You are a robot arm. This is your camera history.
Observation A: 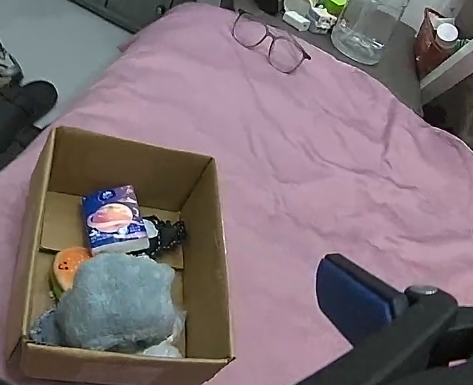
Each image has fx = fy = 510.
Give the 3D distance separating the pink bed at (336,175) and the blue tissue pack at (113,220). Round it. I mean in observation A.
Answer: 14 inches
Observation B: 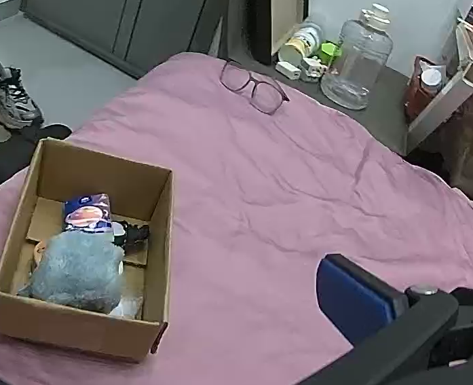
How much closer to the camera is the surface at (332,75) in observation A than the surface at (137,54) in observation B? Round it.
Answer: 33 inches
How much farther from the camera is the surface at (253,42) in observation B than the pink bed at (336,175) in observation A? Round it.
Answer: 17 inches
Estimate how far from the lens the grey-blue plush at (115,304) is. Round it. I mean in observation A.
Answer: 13 inches
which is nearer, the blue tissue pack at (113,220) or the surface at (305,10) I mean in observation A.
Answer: the blue tissue pack at (113,220)
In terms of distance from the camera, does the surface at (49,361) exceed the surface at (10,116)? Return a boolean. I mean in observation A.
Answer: false
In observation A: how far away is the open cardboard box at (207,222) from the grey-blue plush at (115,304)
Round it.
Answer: 6 inches
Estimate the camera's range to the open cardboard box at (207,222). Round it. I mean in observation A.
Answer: 18 inches
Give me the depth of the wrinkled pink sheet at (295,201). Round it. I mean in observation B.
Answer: 30 inches
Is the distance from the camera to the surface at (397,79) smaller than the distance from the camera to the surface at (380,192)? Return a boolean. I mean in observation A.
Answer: false
